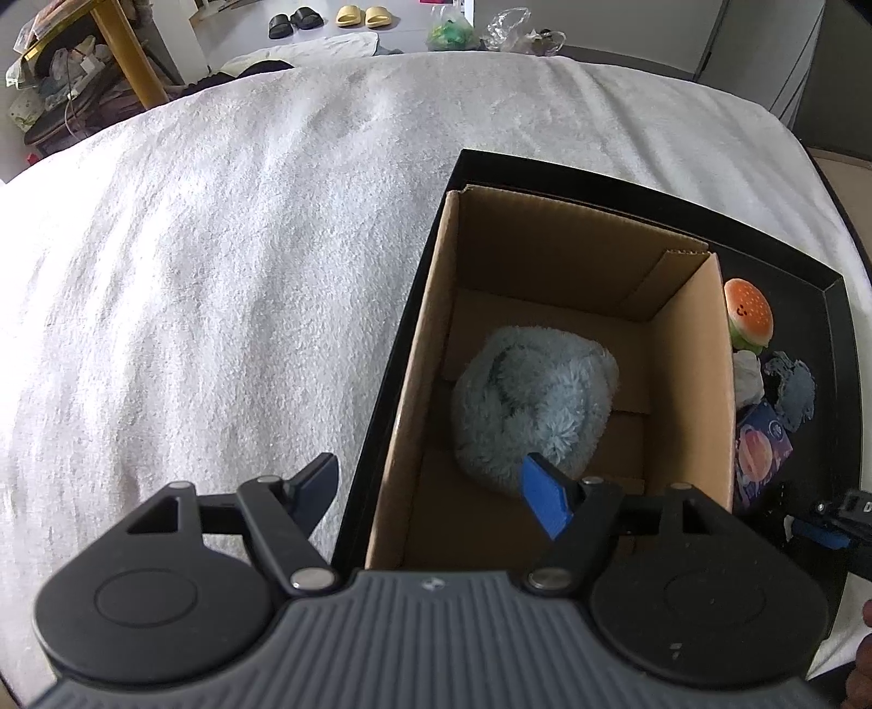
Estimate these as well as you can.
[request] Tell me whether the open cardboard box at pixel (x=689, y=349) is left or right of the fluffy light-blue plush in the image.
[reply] right
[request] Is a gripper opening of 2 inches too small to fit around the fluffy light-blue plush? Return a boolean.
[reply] true
